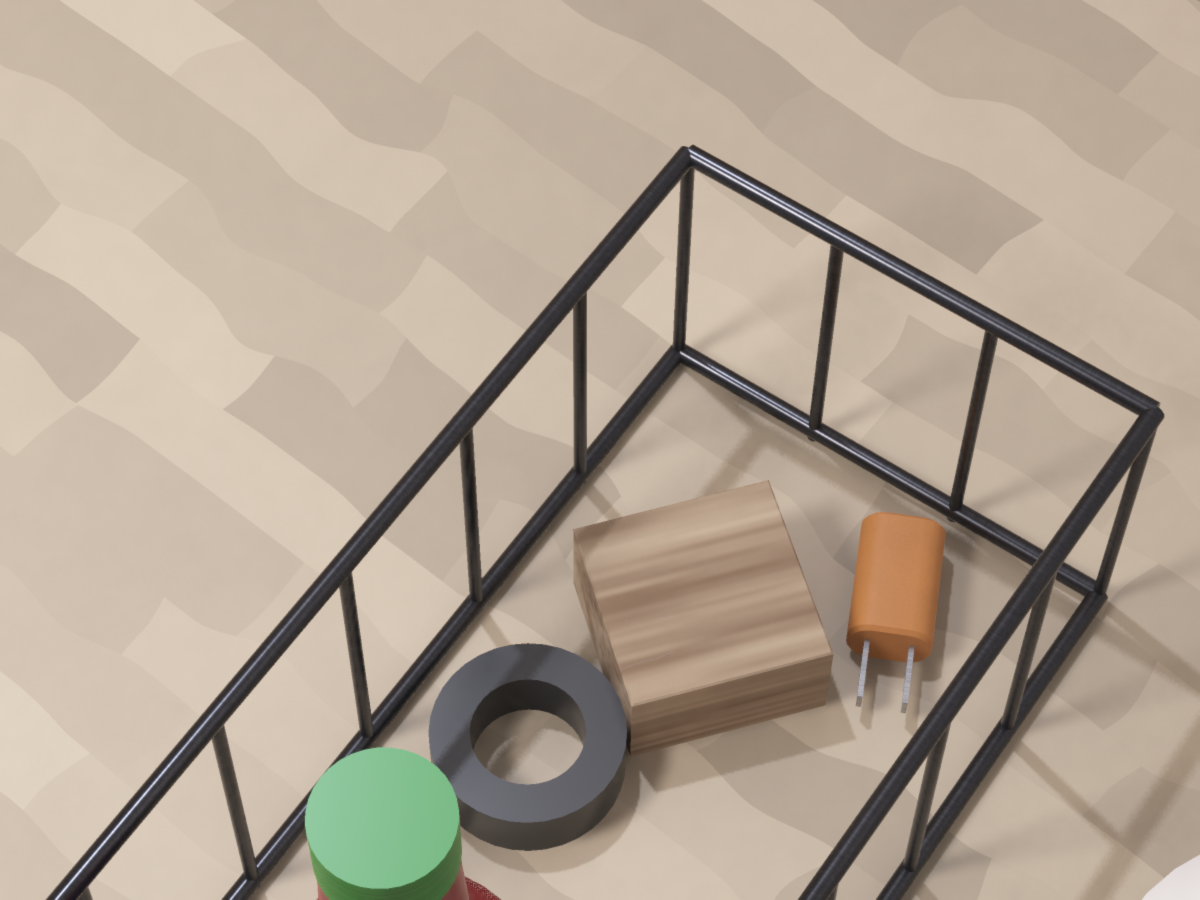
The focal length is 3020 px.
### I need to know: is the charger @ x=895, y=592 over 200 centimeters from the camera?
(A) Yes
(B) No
B

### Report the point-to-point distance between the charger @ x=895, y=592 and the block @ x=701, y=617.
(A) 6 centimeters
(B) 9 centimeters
A

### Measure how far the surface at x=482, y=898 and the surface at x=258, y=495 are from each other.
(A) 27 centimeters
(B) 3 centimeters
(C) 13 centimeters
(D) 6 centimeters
A

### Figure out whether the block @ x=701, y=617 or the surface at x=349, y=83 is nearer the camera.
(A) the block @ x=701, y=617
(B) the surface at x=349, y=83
A

